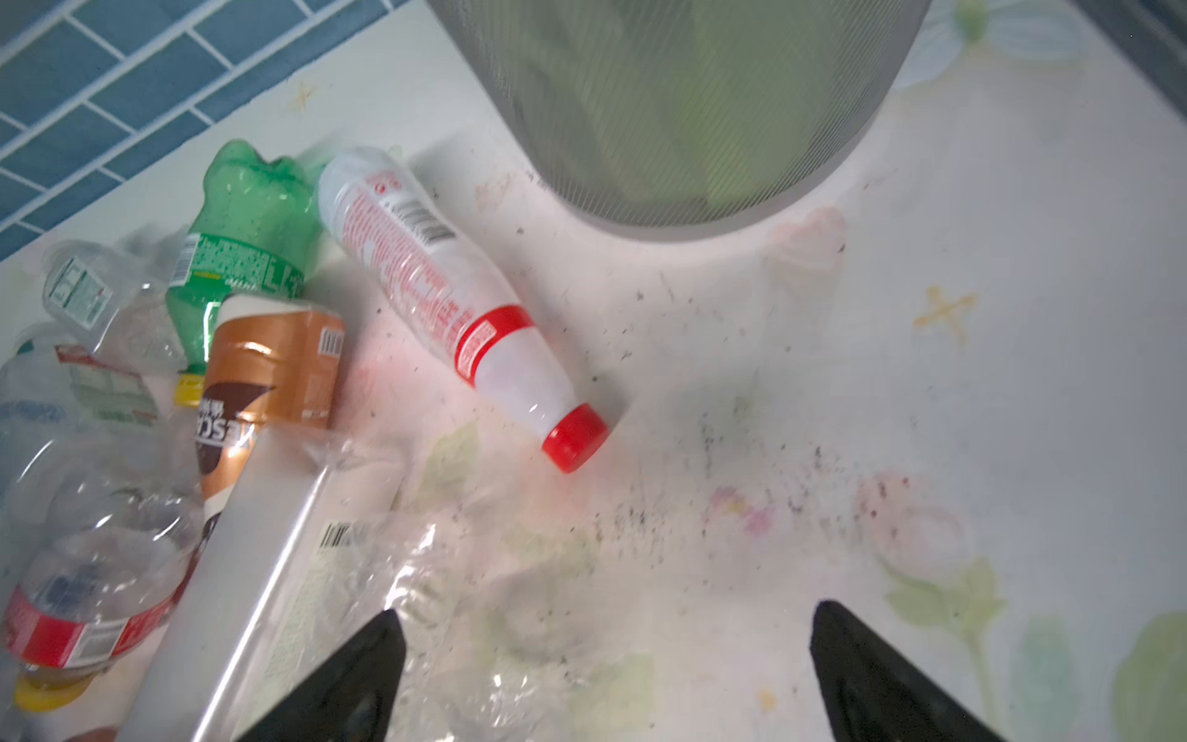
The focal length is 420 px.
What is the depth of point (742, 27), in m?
0.12
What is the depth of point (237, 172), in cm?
26.8
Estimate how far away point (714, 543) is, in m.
0.19
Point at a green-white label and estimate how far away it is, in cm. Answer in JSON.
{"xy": [216, 258], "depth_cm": 24.8}
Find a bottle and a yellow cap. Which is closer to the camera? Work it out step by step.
Bottle: at (451, 295), depth ~ 19.9 cm
Yellow cap: at (187, 395), depth ~ 25.0 cm
Compare the depths: 19.9 < 25.0
Closer to the camera: bottle
